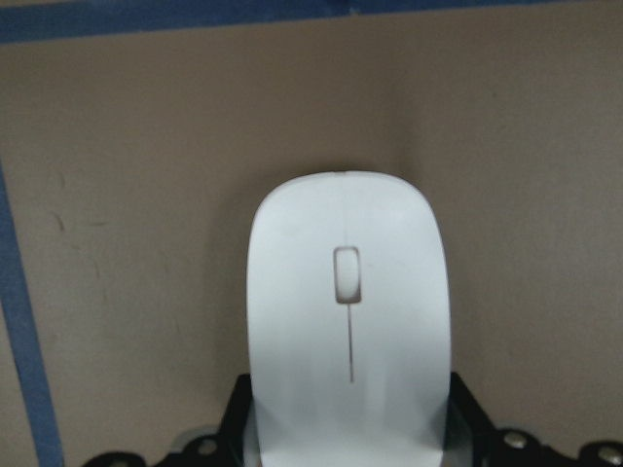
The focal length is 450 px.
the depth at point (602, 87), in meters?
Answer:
Looks like 0.135 meters.
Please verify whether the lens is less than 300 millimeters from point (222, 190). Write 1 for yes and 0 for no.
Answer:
1
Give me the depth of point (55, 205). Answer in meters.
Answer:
Around 0.143 meters.
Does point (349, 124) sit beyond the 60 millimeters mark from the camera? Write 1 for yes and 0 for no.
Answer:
1
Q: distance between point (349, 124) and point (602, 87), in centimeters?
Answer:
roughly 7.6 centimeters
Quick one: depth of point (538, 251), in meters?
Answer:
Around 0.146 meters.
